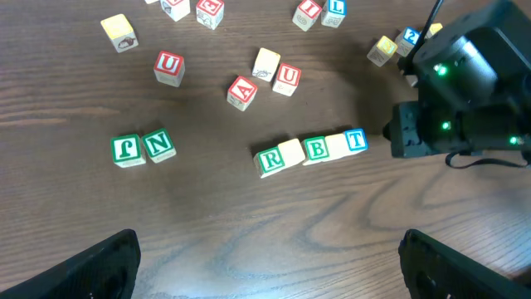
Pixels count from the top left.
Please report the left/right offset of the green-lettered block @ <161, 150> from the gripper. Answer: Left 0.124 metres.
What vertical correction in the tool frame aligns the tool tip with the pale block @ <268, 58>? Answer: Up 0.021 metres.
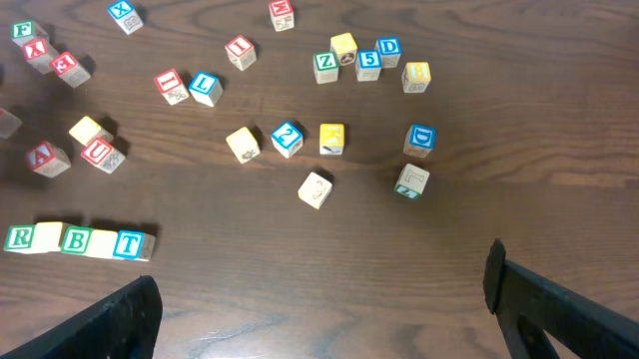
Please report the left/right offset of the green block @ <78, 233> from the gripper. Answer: Left 0.275 metres.
